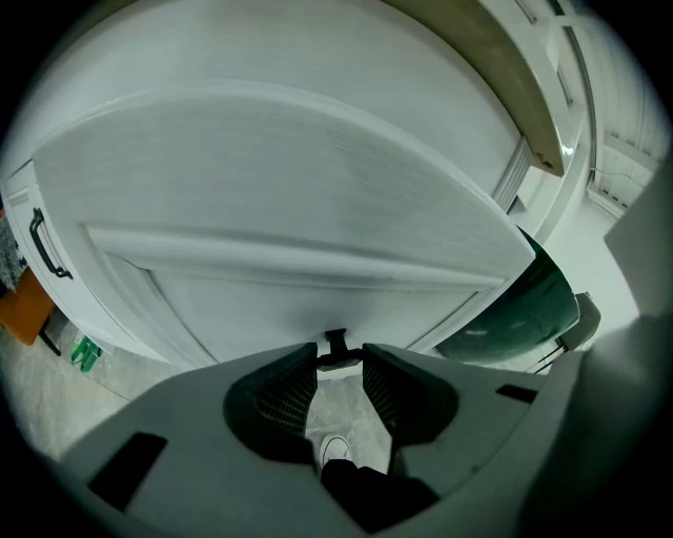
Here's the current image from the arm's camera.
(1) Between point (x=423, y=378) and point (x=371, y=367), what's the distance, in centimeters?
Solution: 4.2
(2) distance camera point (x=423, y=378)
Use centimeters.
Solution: 5.0
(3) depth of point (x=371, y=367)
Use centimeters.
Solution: 8.6
